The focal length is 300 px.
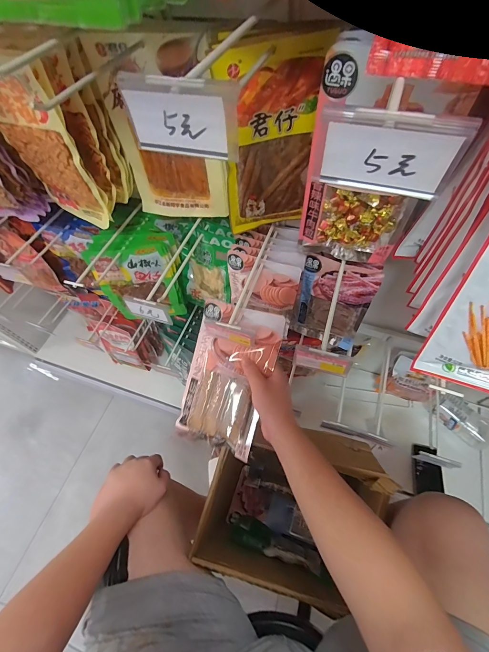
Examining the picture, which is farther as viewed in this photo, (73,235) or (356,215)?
(73,235)

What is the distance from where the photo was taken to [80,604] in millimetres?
368

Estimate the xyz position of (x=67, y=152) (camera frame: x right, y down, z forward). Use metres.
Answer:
(-0.268, -0.262, 0.449)

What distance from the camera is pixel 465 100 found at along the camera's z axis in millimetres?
289

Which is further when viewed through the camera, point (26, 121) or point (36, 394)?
point (36, 394)

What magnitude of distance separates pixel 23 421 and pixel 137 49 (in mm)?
1401

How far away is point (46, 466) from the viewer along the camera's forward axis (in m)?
1.136

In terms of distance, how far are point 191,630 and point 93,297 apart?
89.9 cm

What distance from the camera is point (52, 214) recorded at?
0.631m

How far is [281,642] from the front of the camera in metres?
0.438

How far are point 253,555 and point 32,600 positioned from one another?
43.8cm

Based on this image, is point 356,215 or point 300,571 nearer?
point 356,215

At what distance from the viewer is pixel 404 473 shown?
36.94 inches

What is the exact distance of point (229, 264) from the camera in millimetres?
608

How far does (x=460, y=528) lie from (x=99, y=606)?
1.867 feet

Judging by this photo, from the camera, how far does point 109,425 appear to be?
1198 mm

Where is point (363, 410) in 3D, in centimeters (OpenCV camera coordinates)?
(41.2, 29.2, 102.6)

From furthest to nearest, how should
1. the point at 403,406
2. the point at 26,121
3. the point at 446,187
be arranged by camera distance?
the point at 403,406 > the point at 26,121 > the point at 446,187

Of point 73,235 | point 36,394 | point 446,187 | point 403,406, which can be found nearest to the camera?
point 446,187

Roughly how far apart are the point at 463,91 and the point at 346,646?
720 mm

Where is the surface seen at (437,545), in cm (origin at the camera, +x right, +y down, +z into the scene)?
(30.6, 34.9, 47.1)

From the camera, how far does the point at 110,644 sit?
41.8 cm

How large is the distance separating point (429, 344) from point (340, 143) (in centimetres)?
27.7
